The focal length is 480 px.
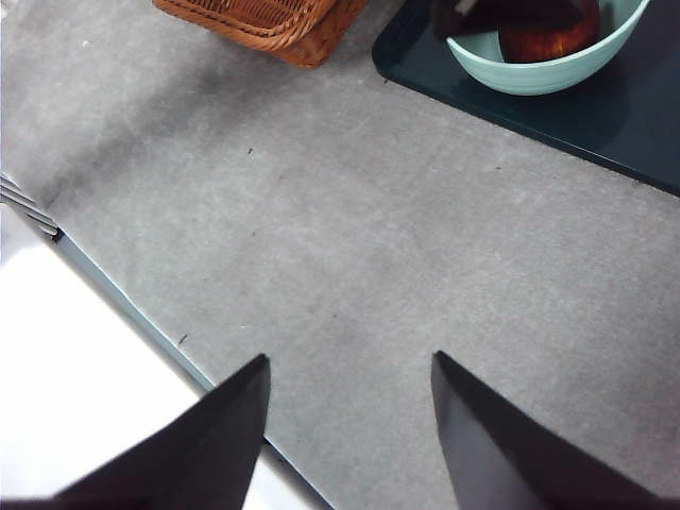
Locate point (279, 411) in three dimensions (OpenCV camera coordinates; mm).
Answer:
(-43, 100, 302)

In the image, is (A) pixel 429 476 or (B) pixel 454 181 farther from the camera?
(B) pixel 454 181

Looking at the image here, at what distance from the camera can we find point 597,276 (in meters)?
0.269

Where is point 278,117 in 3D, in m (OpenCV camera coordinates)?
(-0.057, -0.112, 0.396)

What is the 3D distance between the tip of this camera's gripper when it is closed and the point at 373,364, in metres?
0.175

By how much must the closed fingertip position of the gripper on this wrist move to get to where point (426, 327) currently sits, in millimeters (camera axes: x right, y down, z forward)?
(46, 15, 167)

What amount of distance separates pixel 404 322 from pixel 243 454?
0.203 m

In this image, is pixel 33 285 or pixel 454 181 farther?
pixel 33 285

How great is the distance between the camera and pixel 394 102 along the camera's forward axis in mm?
361

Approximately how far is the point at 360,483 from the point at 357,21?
1.154 feet

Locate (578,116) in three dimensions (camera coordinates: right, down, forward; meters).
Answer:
(0.145, -0.087, 0.304)

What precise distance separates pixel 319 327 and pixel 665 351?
0.193 m

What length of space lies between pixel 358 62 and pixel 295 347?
0.233 m

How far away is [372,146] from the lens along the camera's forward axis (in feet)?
1.158

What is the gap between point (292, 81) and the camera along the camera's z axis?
15.95 inches

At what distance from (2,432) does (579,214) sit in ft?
1.452

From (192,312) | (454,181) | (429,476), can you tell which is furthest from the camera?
(192,312)

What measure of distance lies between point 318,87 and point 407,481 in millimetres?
297

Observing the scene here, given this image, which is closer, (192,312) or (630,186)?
(630,186)

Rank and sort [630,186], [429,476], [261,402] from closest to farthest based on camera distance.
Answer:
1. [261,402]
2. [429,476]
3. [630,186]

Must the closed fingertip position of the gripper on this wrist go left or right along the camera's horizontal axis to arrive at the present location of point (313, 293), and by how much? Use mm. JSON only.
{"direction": "left", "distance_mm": 24}

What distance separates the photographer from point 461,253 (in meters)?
0.300

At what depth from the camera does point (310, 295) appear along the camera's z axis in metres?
0.324

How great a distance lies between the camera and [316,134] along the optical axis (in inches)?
14.79

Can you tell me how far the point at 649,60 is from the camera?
11.89 inches

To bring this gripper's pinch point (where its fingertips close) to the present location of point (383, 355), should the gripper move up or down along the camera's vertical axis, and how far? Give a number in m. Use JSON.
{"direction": "down", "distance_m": 0.033}

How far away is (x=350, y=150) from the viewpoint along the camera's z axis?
0.358m
